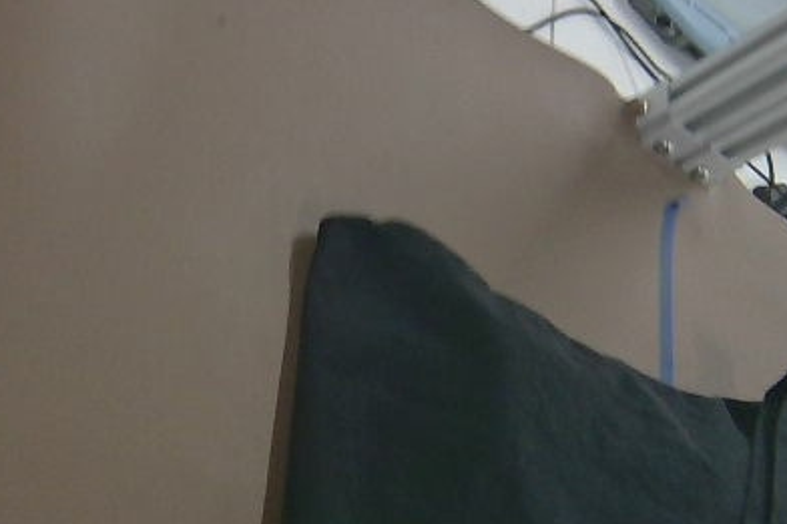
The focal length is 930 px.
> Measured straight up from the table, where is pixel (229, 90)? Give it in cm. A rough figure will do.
0 cm
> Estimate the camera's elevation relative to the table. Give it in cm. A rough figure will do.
27 cm
